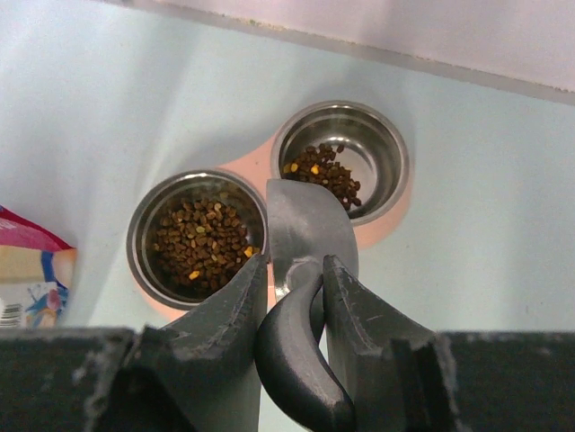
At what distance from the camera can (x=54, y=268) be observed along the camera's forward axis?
0.363 m

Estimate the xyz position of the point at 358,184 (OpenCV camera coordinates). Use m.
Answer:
(0.074, -0.033, 0.406)

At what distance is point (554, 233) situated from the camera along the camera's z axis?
40.0cm

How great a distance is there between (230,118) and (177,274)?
0.190 meters

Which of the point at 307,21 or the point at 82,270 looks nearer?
the point at 82,270

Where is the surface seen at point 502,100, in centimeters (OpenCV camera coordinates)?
(25.5, -13.7, 44.8)

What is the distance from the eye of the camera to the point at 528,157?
0.426 m

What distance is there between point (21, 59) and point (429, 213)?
0.524m

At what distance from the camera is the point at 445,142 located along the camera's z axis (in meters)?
0.434

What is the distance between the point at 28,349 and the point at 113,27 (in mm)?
560

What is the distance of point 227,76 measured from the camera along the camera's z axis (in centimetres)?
46.6

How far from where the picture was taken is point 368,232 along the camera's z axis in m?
0.370

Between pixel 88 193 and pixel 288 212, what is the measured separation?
0.335 m

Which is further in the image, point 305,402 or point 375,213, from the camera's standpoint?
point 375,213

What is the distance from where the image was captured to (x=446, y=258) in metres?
0.395

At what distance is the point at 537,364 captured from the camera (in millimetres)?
32

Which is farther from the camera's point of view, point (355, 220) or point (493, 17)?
point (493, 17)

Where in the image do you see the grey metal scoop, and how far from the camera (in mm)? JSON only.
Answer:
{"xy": [307, 224], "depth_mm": 172}
